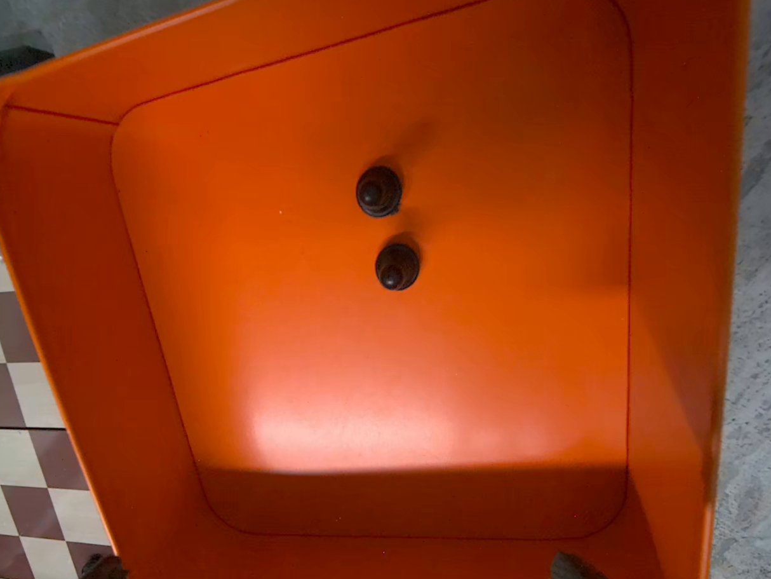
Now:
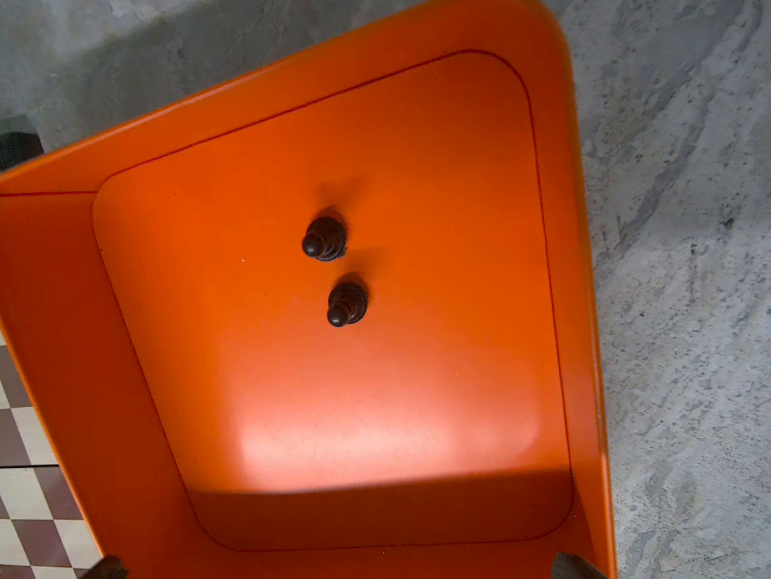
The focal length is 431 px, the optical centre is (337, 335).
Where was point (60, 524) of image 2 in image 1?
[54, 493]
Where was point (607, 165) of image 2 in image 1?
hidden
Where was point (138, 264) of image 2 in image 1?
[160, 209]
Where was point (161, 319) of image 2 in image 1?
[182, 274]
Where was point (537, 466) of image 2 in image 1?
[589, 461]
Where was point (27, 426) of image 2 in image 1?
[23, 384]
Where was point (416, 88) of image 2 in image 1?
[500, 21]
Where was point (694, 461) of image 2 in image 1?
[764, 465]
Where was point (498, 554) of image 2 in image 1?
[538, 553]
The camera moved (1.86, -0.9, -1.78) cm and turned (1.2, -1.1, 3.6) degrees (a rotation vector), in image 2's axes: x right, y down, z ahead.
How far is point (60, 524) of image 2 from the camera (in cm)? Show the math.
Same point in image 1: (54, 493)
Lens distortion: small, but non-square pixels can throw off triangulation
Estimated depth: about 23.6 cm
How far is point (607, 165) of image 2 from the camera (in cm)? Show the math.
Same point in image 1: hidden, so can't triangulate
Estimated depth: about 14.4 cm
